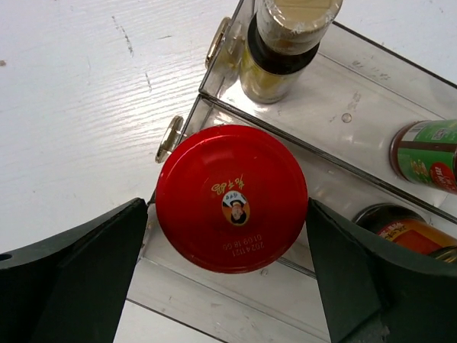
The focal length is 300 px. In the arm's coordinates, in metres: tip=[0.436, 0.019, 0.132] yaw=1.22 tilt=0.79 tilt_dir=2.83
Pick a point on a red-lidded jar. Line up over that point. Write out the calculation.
Red-lidded jar: at (232, 199)
Where the gripper would land: (225, 206)
Offset right in the image ≈ 0.005 m
Offset up in the image ≈ 0.008 m
Image right, in the arm's axes = (cos(yaw), sin(yaw)) = (cos(1.22), sin(1.22)) = (0.344, 0.939)
Image up, in the arm's axes = (-sin(yaw), cos(yaw)) = (-0.939, 0.344)
Move = offset right × image right + offset up × image up = 0.005 × (0.344, 0.939) + 0.008 × (-0.939, 0.344) = (-0.006, 0.007) m
New position = tip + move = (0.436, 0.019) + (-0.006, 0.007) = (0.430, 0.026) m
Distance to move = √((-0.006)² + 0.007²) = 0.009 m
Lined up to begin with (within 0.02 m)? 0.009 < 0.02, so yes
